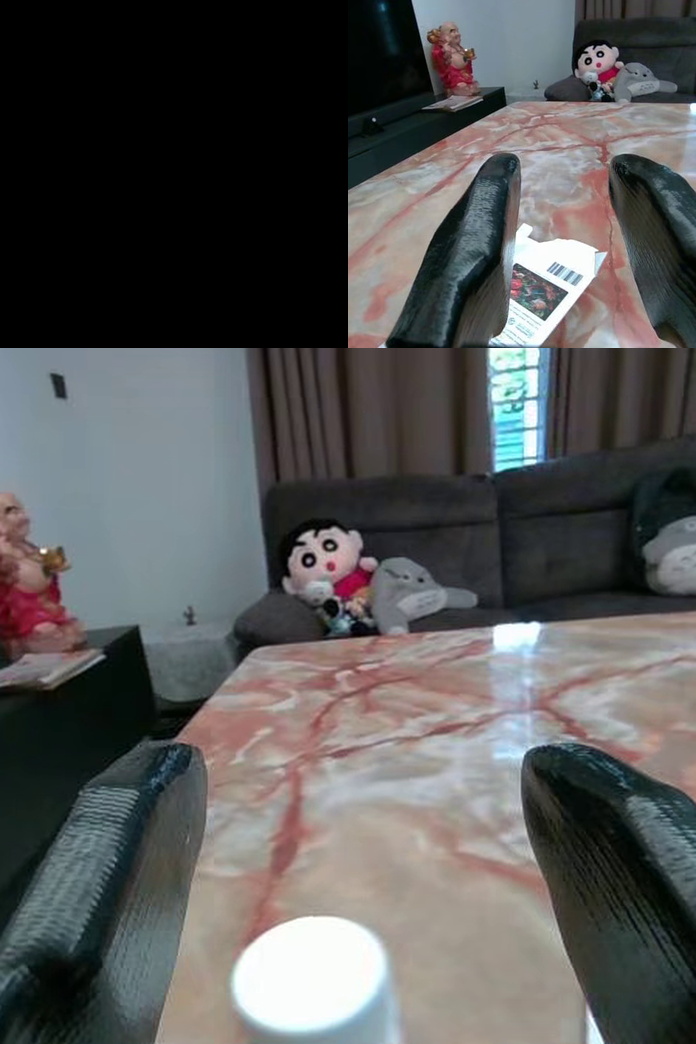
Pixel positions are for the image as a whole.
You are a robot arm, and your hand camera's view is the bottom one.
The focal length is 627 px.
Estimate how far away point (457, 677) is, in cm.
66.4
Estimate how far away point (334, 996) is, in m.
0.115
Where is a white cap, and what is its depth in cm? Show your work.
Position in the image: (313, 993)
Edges: (241, 1019), (393, 993)
Apparent span = sqrt((393 - 241)**2 + (1019 - 993)**2) = 154 px
True span ~ 2.9 cm
Distance from the camera = focal length * true span / apparent span = 627 * 2.9 / 154 = 11.8 cm
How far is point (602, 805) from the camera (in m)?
0.076
